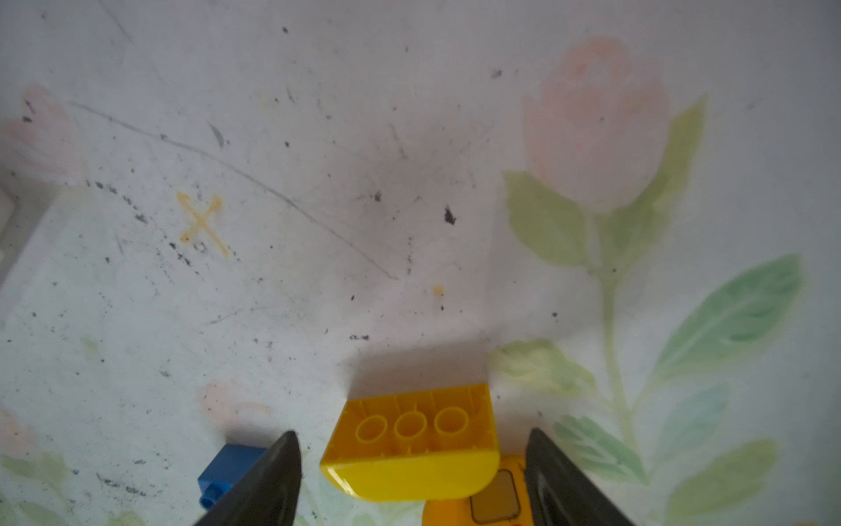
How much must you move, and which ways, to put your fingers on the blue lego seen at (232, 463)? Give it in centimetres. Roughly is fine.
left: 9cm, down: 5cm and forward: 3cm
Say the move that gets the fingers lined up with the small yellow sloped lego seen at (413, 446). Give it in centimetres. Roughly is fine.
left: 0cm and down: 1cm
